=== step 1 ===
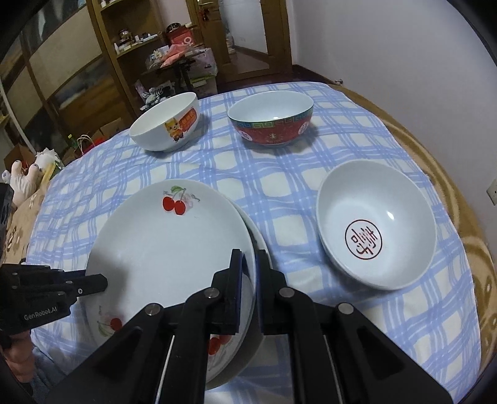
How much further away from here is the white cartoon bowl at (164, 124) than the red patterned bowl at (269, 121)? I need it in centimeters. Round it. Around 5 cm.
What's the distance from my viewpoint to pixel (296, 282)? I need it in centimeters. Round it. Around 14 cm.
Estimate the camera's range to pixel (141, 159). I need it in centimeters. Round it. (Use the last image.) Around 29 cm.
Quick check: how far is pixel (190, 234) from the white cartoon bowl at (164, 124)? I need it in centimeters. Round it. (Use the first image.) Around 17 cm.
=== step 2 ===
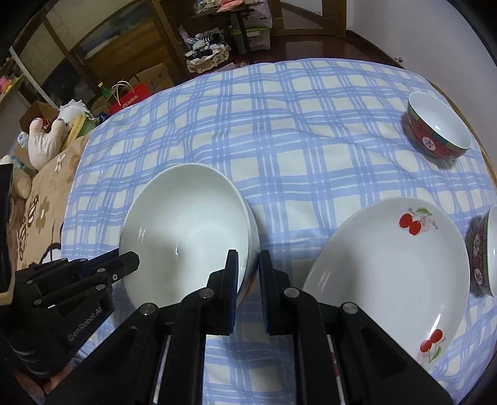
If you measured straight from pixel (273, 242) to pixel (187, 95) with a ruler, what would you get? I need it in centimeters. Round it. Around 29 cm.
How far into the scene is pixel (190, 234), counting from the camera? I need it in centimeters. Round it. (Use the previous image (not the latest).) Around 17 cm.
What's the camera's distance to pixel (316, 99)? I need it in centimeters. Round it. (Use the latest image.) Around 24 cm.
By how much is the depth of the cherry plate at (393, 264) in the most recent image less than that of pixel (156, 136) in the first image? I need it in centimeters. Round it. 12 cm.
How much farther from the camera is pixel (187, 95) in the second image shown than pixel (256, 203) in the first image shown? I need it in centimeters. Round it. 9 cm.
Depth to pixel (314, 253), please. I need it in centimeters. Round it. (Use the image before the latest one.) Around 16 cm.
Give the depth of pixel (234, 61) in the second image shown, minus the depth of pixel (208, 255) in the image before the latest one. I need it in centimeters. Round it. 80 cm.
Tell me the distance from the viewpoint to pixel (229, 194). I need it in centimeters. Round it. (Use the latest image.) Around 15 cm.
